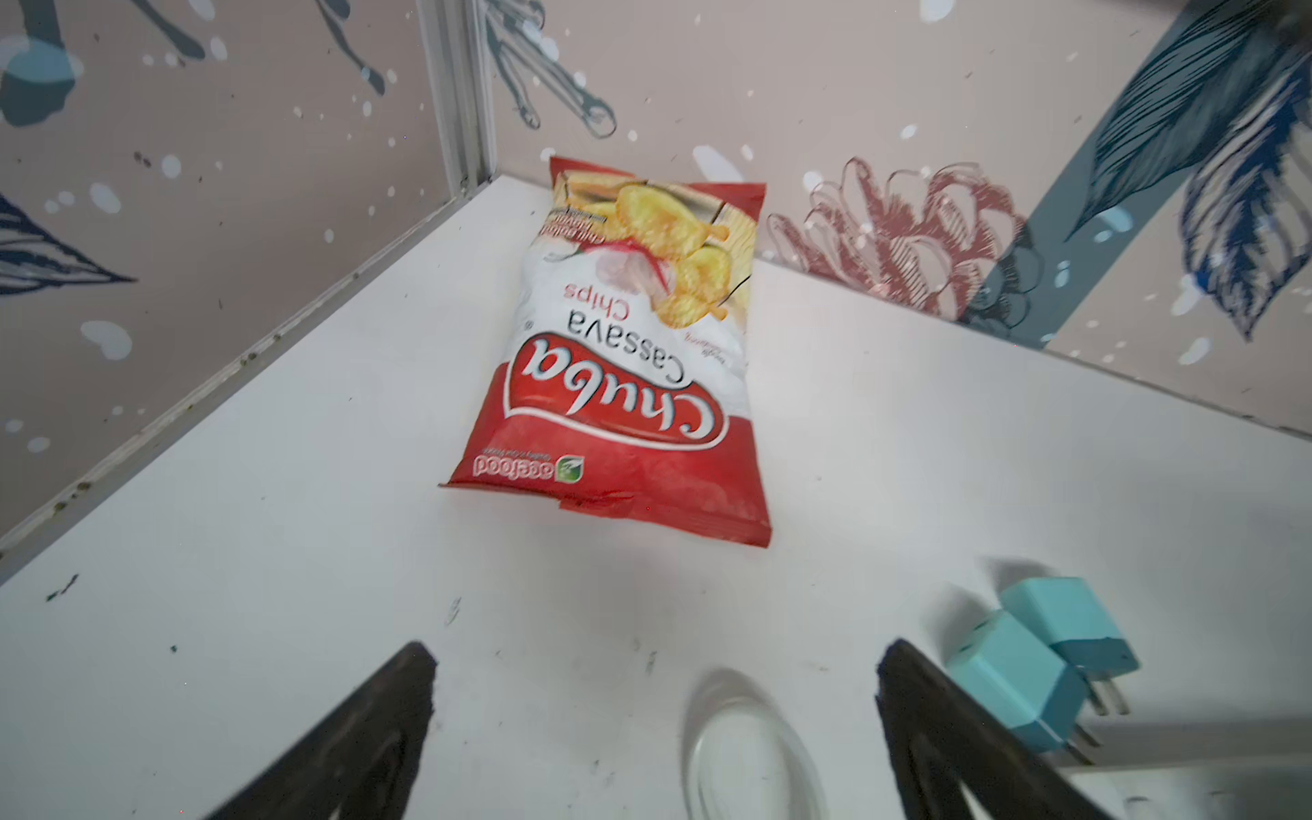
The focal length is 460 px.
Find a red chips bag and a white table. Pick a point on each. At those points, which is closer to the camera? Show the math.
Red chips bag: at (624, 368), depth ≈ 28.3 cm
White table: at (285, 568), depth ≈ 22.6 cm
Comparison: 22.6 < 28.3
Closer: white table
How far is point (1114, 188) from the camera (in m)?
0.38
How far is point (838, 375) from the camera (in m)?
0.37
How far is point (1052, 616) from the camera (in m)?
0.24
